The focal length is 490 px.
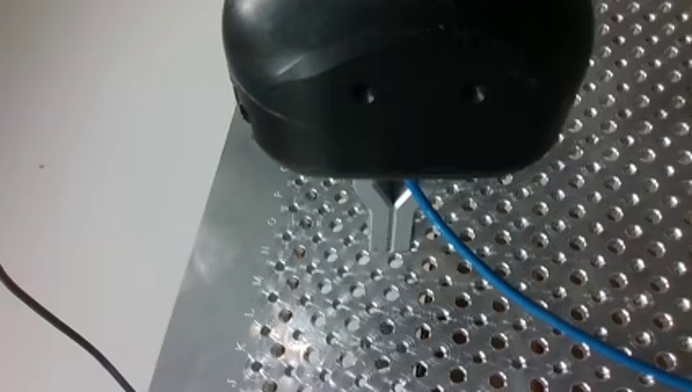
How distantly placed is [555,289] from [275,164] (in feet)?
0.63

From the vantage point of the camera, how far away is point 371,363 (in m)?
0.27

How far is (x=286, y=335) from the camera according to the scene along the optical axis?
0.932 feet

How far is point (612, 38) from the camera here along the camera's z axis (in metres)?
0.33

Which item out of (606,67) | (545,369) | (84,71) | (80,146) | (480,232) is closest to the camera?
(545,369)

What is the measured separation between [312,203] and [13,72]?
0.31 metres

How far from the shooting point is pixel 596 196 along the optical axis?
288 millimetres

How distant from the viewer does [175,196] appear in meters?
0.34

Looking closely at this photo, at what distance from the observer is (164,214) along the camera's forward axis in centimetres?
33.5

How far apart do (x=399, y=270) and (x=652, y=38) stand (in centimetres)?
23.0

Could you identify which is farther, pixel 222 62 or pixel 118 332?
pixel 222 62

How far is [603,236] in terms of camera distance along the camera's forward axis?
27.7 centimetres

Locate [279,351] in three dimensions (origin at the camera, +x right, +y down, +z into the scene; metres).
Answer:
(-0.040, 0.082, 0.281)

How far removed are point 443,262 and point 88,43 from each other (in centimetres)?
35.3

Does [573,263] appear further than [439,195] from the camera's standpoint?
No

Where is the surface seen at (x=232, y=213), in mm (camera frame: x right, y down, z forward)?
(-77, 4, 326)

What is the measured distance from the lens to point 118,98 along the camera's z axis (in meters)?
0.39
